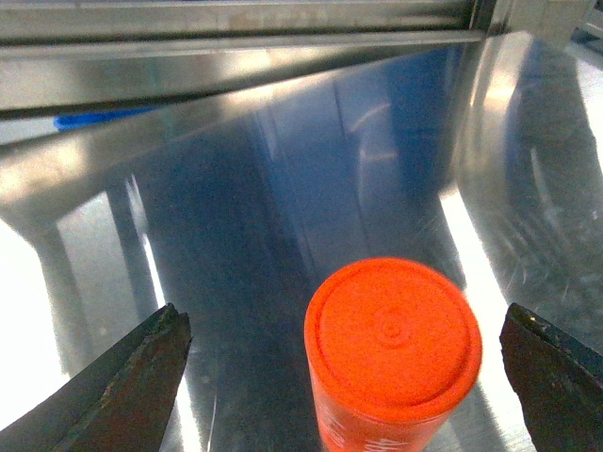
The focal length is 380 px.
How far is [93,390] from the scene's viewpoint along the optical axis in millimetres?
68

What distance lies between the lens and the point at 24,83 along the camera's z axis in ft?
1.080

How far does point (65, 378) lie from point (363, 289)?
17.5 centimetres

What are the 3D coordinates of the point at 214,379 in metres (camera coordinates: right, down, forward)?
(-0.047, 0.072, 0.186)

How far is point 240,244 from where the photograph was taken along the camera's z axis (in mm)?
262

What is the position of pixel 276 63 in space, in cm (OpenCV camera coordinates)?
(-3.4, -17.5, 38.9)

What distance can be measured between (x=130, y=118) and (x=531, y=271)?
1.149 feet

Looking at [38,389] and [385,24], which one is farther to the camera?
[385,24]

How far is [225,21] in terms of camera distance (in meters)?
0.376

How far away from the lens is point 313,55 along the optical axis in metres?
0.395

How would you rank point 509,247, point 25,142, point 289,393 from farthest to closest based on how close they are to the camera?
point 25,142 > point 509,247 > point 289,393

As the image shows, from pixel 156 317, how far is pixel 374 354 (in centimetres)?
5.3

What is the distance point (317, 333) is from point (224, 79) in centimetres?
34.6

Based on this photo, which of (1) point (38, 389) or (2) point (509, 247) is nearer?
(1) point (38, 389)

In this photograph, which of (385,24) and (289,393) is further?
(385,24)

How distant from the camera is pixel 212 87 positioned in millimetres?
382

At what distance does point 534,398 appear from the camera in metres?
0.086

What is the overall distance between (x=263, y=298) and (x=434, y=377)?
141 mm

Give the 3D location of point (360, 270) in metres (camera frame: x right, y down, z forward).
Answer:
(0.014, 0.011, 0.109)

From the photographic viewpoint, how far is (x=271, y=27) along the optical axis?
0.393m

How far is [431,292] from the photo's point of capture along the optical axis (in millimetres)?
102

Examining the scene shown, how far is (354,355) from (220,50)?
0.351m

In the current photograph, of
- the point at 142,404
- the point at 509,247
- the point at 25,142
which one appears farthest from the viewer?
the point at 25,142
